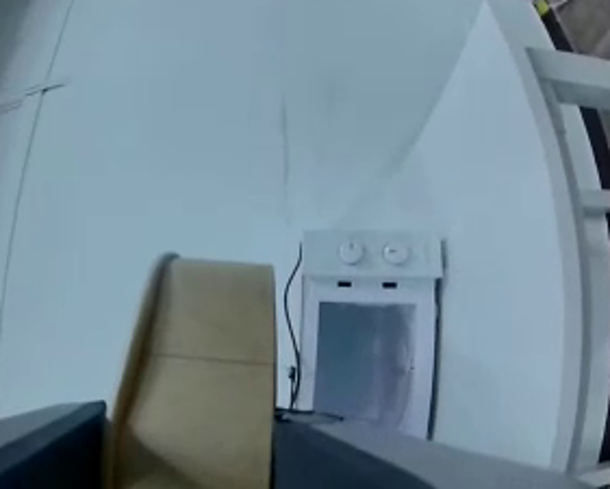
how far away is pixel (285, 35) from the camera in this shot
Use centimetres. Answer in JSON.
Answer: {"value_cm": 114.9}
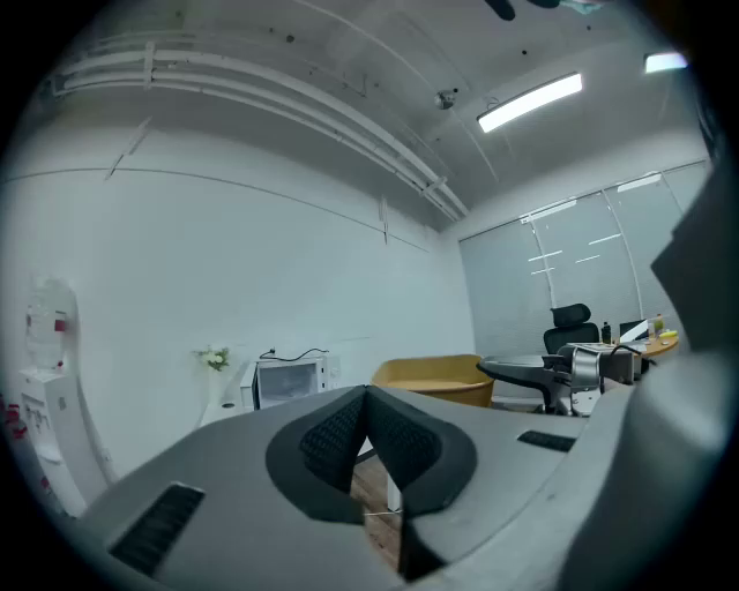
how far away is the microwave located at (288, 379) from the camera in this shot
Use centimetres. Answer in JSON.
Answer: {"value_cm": 80.3}
